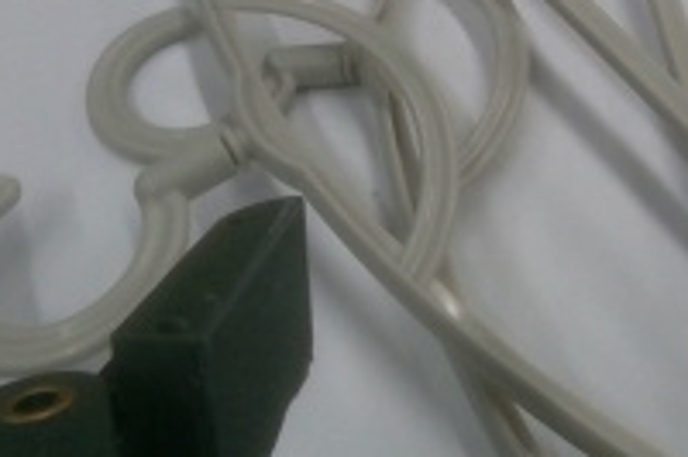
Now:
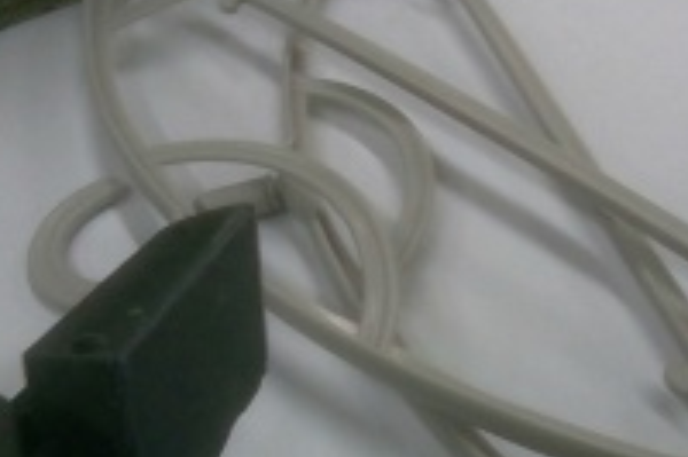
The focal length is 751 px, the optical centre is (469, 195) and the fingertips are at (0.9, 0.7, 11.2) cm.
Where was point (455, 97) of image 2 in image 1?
out of view
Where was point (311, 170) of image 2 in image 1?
[392, 51]
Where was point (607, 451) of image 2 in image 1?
out of view
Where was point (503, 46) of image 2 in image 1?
out of view
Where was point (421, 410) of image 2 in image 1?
[454, 360]
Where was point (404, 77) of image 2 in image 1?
out of view
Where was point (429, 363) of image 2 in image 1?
[473, 301]
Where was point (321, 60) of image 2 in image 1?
out of view
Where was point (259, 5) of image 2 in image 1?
out of view
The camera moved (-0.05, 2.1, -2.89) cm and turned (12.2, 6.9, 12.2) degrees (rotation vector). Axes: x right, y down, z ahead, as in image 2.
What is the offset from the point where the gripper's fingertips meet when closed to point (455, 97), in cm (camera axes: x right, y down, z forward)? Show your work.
Same point in image 1: out of view, so can't triangulate
Depth ≈ 28.9 cm
Right of the camera = (x - centre x) × depth / focal length = (455 - 469) × 28.9 / 751 = -0.5 cm
Down from the camera = (y - centre y) × depth / focal length = (97 - 195) × 28.9 / 751 = -3.8 cm
Offset = (right, down, depth) - fingertips = (-0.5, -3.8, 28.9) - (0.9, 0.7, 11.2) = (-1.4, -4.5, 17.7) cm
Between the fingers? no
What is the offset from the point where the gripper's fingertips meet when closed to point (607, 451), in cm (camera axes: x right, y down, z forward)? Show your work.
Same point in image 1: out of view, so can't triangulate
Depth ≈ 17.7 cm
Right of the camera = (x - centre x) × depth / focal length = (607 - 469) × 17.7 / 751 = 3.3 cm
Down from the camera = (y - centre y) × depth / focal length = (451 - 195) × 17.7 / 751 = 6.0 cm
Offset = (right, down, depth) - fingertips = (3.3, 6.0, 17.7) - (0.9, 0.7, 11.2) = (2.4, 5.3, 6.5) cm
Between the fingers? no
